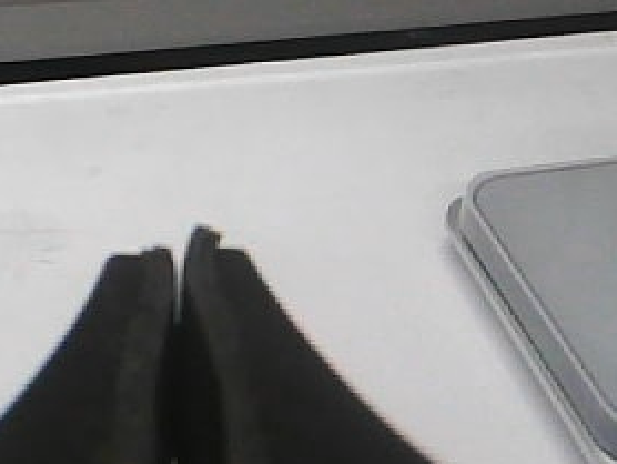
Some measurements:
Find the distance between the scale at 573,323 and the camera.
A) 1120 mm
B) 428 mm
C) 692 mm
B)
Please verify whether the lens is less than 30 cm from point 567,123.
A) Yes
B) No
B)
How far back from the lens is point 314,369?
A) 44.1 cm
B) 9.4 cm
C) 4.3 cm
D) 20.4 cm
B)
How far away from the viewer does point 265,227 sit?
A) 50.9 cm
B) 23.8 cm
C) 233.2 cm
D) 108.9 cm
A)
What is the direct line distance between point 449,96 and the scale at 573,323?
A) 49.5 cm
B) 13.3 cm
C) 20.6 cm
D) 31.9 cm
C)
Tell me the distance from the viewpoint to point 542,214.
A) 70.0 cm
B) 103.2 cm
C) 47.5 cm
C)
